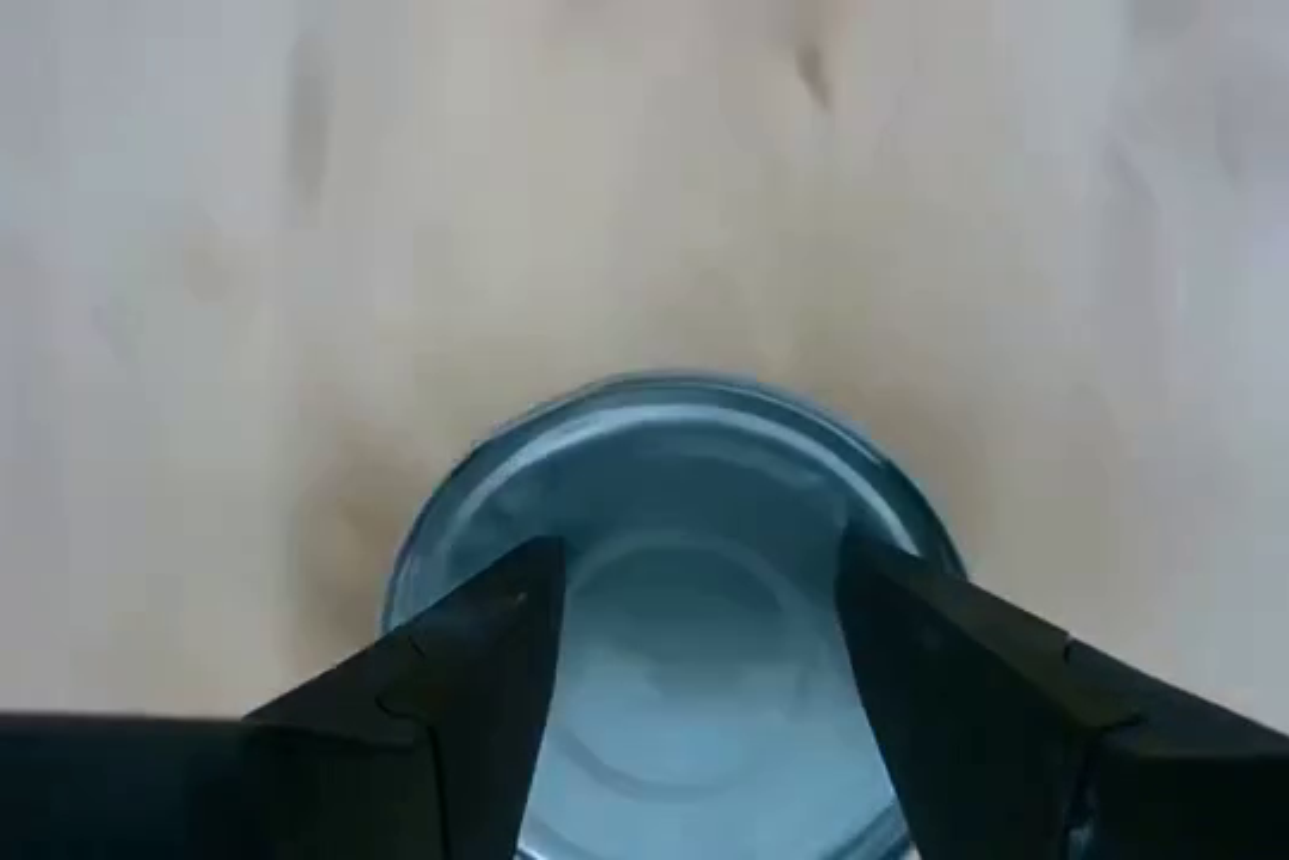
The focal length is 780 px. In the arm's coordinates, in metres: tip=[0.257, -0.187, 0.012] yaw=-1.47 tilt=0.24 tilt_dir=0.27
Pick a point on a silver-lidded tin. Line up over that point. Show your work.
Silver-lidded tin: at (662, 467)
Going straight down, the gripper lands at: (679, 560)
Gap right in the picture ≈ -0.003 m
Gap up in the picture ≈ 0.014 m
Picture right, in the arm's axes = (cos(yaw), sin(yaw)) = (cos(-1.47), sin(-1.47)) = (0.101, -0.995)
Picture up, in the arm's axes = (-sin(yaw), cos(yaw)) = (0.995, 0.101)
Move = gap right · picture right + gap up · picture up = -0.003 · (0.101, -0.995) + 0.014 · (0.995, 0.101) = (0.014, 0.004) m
New position = tip + move = (0.257, -0.187) + (0.014, 0.004) = (0.271, -0.183) m
Distance to move = √(0.014² + 0.004²) = 0.015 m
Lined up already (within 0.02 m)? 0.015 < 0.02, so yes
